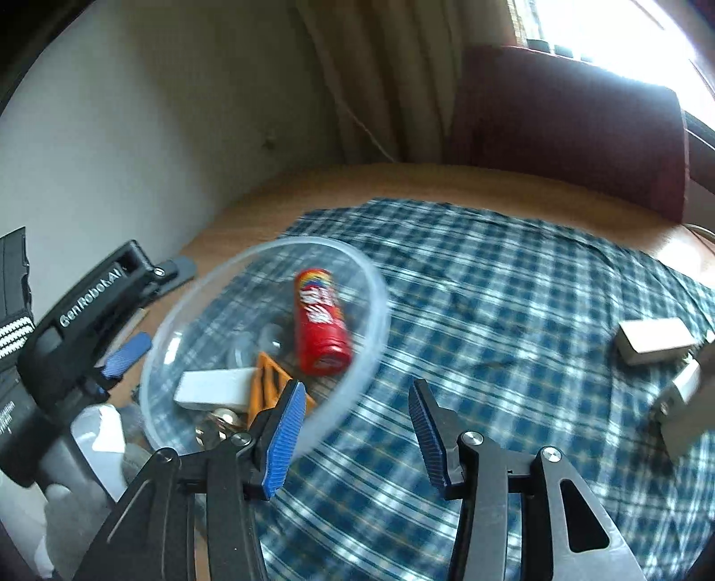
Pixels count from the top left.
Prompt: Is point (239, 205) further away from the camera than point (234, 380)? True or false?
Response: True.

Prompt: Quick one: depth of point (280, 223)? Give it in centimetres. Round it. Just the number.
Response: 38

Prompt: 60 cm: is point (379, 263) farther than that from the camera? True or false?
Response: False.

